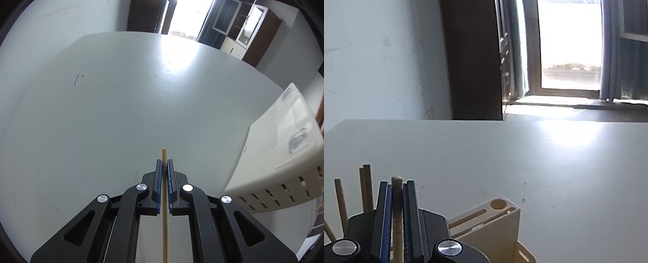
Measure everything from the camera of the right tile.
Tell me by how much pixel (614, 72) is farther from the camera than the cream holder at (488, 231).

256.0 centimeters farther.

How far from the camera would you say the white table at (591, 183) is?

The white table at (591, 183) sits about 59.7 centimeters away.

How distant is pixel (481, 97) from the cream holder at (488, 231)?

Approximately 211.0 centimeters.

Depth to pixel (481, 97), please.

It's about 235.3 centimeters away.

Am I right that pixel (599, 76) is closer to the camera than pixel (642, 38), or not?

Nope

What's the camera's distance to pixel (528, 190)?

Close to 59.3 centimeters.

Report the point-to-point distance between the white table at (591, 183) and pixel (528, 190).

They're about 14.4 centimeters apart.

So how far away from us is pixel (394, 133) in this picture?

Estimated at 86.5 centimeters.

